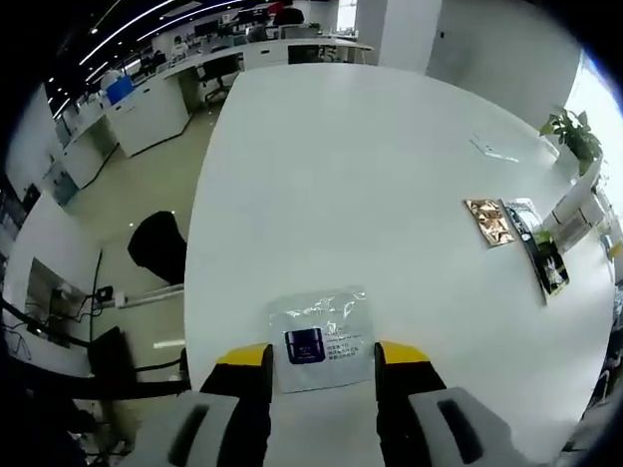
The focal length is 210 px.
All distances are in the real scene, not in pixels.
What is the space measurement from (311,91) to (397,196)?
1.037 feet

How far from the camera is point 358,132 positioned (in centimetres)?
26.0

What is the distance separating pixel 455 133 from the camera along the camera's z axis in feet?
0.958

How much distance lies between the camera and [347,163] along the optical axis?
0.219 metres

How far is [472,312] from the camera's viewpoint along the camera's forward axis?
12.6cm

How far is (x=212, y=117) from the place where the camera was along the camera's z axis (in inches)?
76.84

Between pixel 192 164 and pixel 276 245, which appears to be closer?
pixel 276 245

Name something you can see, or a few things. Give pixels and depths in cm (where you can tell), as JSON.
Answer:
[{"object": "potted plant", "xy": [562, 135]}, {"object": "white table", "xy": [371, 167], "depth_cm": 21.6}, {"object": "clear flat sachet", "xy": [321, 338]}, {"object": "black chair", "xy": [156, 246], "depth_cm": 76.6}, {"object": "gold packet", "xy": [487, 222], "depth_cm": 17.7}]

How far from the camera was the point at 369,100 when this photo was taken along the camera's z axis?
33.8cm

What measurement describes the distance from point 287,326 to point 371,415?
0.275 feet

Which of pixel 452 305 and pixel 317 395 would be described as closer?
pixel 317 395

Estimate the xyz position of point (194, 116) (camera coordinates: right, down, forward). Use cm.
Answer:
(-147.4, -150.0, 205.9)

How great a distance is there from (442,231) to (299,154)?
0.561 ft

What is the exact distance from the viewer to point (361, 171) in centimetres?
21.2

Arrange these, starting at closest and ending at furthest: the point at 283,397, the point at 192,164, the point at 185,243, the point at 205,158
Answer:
the point at 283,397
the point at 205,158
the point at 185,243
the point at 192,164

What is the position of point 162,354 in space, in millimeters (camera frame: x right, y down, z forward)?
(-739, 567, 708)

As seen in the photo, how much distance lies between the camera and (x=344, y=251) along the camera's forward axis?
0.521 ft

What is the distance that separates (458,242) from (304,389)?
17.8cm
